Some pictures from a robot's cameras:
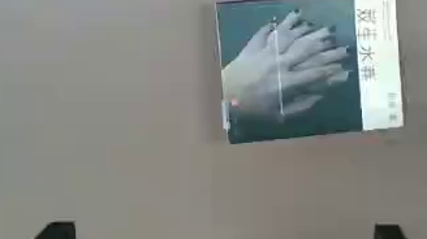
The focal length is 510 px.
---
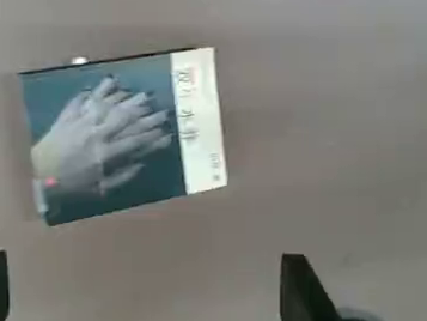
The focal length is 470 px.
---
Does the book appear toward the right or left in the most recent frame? left
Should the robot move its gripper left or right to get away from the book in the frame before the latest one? left
